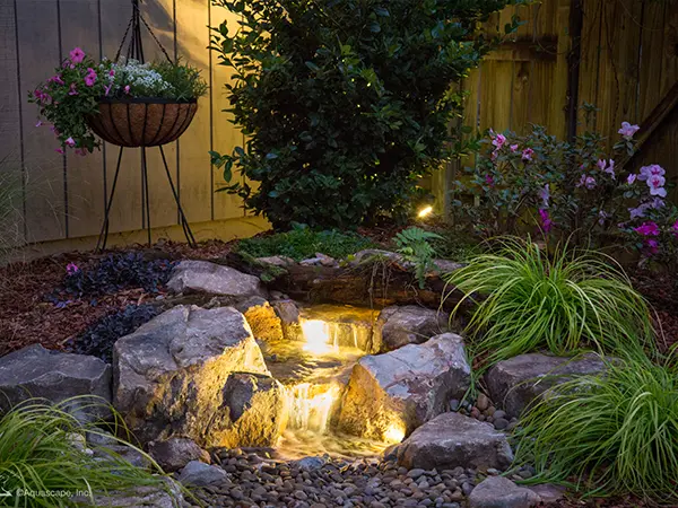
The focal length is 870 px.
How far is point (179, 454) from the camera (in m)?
3.484
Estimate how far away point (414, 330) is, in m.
4.414
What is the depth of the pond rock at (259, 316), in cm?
450.4
